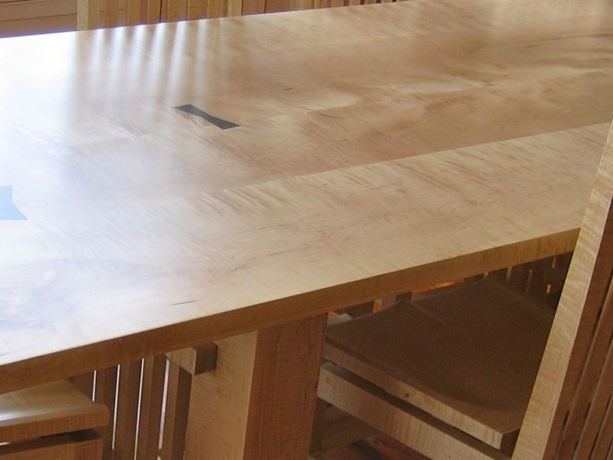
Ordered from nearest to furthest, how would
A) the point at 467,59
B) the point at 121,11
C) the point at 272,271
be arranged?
the point at 272,271 < the point at 467,59 < the point at 121,11

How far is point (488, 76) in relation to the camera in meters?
2.35

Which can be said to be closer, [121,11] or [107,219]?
[107,219]

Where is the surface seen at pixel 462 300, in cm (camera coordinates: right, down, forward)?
(25, 11, 220)

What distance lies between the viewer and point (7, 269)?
1449mm

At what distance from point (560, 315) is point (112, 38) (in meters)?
0.99

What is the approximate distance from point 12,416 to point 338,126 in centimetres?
66

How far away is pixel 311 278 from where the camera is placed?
1513mm

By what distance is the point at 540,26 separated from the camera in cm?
271

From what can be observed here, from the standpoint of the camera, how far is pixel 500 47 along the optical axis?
2.53 m

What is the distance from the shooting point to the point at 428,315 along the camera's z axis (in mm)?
2130

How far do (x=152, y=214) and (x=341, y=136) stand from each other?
0.43m

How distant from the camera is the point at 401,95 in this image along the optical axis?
2.19 m

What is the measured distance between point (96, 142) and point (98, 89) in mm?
235

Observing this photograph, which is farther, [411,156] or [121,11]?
[121,11]

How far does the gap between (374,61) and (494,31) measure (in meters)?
0.38

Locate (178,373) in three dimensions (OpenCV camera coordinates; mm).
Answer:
(-182, 204, 1957)

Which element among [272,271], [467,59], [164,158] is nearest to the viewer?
[272,271]

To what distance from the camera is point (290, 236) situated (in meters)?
1.62

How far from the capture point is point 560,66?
2452 mm

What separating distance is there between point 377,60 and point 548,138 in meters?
0.41

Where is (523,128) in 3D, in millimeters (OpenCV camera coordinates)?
(327, -152, 2105)

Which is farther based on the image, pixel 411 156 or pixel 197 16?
pixel 197 16
